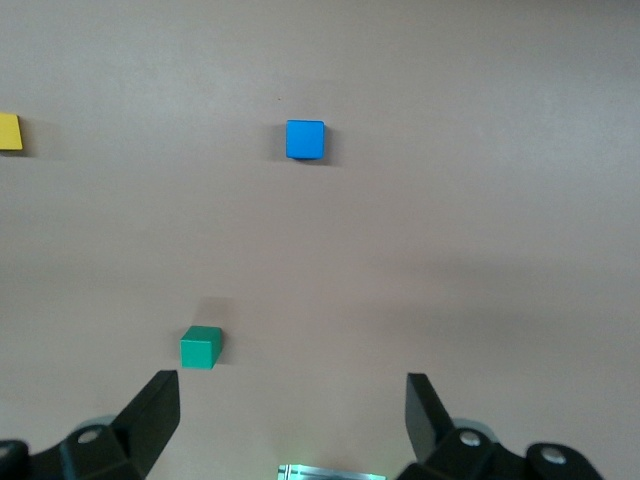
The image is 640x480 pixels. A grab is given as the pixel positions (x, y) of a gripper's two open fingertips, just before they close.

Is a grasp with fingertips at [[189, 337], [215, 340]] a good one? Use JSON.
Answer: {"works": false, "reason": "too_narrow"}

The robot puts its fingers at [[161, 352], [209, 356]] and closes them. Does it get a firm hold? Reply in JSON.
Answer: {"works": false, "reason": "finger_hits_object"}

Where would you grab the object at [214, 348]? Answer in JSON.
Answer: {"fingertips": [[178, 344], [226, 346]]}

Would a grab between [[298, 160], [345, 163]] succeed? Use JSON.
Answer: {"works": false, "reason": "finger_hits_object"}

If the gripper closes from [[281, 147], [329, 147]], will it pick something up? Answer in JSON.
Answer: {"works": true}

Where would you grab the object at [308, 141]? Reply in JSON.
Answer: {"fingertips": [[281, 139], [330, 140]]}

